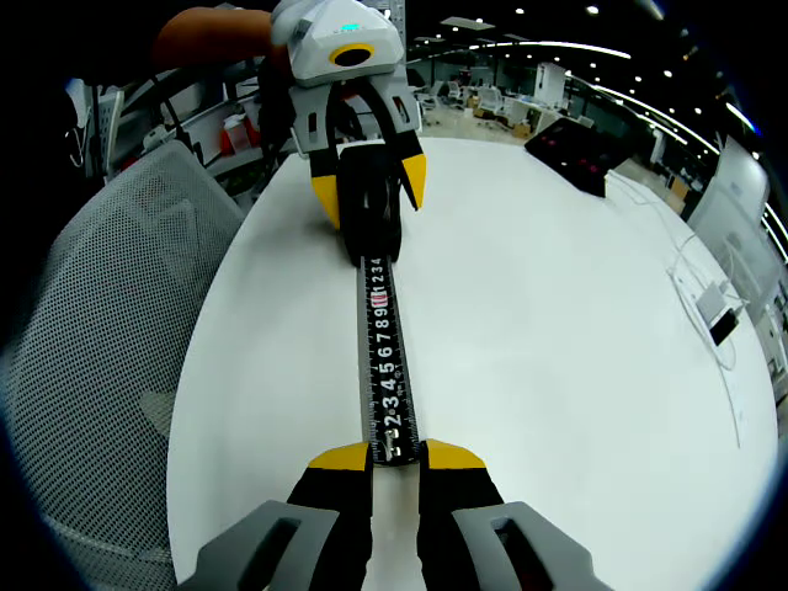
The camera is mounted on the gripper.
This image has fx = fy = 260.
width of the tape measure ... 0.022 m
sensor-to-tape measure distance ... 0.129 m
